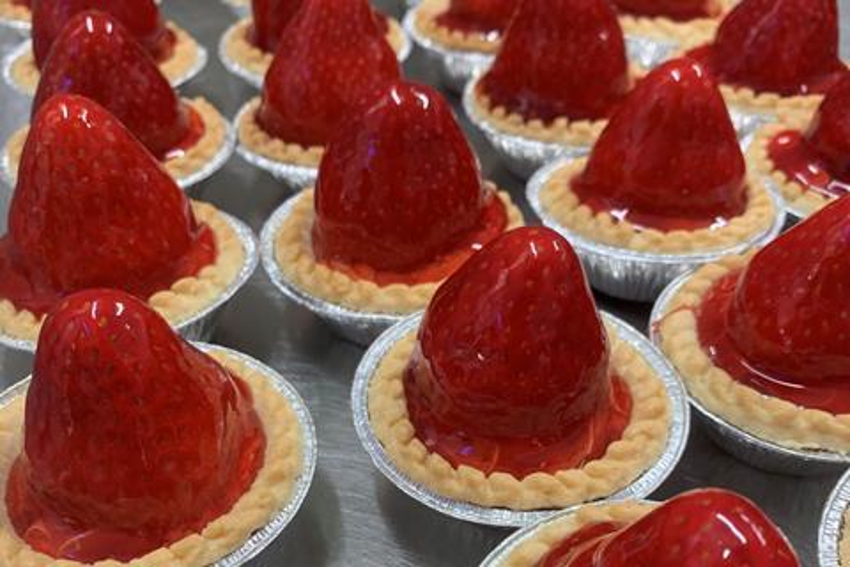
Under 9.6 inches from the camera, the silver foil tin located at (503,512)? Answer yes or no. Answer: no
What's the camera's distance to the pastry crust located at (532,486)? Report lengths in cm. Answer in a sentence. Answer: The depth of the pastry crust located at (532,486) is 35.2 centimeters.
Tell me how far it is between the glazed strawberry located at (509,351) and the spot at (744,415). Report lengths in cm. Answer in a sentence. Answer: The spot at (744,415) lies at a distance from the glazed strawberry located at (509,351) of about 6.3 centimeters.
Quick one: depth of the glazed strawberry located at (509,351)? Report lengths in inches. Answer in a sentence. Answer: The glazed strawberry located at (509,351) has a depth from the camera of 13.8 inches.
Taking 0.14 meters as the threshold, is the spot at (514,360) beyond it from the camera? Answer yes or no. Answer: yes
